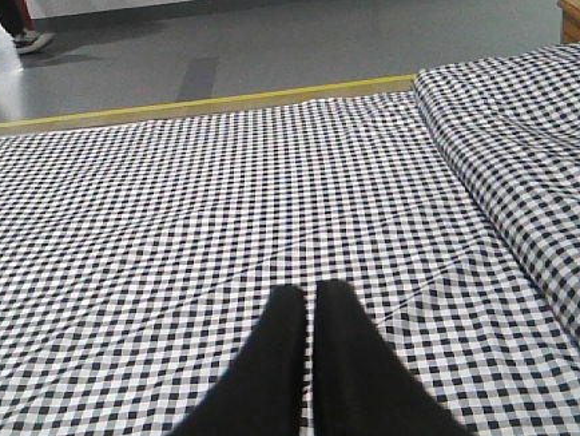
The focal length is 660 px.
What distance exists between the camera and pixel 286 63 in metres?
3.458

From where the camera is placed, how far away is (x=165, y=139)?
1.405 metres

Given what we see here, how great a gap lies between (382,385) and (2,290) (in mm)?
983

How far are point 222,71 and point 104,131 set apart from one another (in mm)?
2054

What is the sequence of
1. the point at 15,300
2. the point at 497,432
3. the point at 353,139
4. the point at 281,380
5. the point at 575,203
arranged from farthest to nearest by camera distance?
the point at 353,139
the point at 15,300
the point at 575,203
the point at 497,432
the point at 281,380

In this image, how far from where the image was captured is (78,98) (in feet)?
11.229

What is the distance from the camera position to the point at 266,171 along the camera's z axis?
1.204 meters

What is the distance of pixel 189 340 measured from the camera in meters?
0.823

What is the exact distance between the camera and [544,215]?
83.8 cm

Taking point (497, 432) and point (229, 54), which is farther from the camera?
point (229, 54)

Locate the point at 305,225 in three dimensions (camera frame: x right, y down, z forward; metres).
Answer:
(0.024, 0.011, 1.025)

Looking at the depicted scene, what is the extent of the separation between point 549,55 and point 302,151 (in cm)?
53.7

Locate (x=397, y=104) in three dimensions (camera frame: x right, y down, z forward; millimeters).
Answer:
(229, -241, 1392)

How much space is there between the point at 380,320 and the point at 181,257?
0.328 metres

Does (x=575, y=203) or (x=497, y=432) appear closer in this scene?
(x=497, y=432)

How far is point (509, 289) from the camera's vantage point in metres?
0.819

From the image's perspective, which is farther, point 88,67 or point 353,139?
point 88,67

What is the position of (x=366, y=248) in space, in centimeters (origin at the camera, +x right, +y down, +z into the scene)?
(10.9, 4.3, 94.6)

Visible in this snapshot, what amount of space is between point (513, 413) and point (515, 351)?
0.088 metres

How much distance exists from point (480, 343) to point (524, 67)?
0.727 metres

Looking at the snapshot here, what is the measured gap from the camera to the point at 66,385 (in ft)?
2.565

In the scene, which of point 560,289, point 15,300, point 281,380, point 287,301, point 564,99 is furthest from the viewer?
point 564,99

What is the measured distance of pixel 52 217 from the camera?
115.0cm
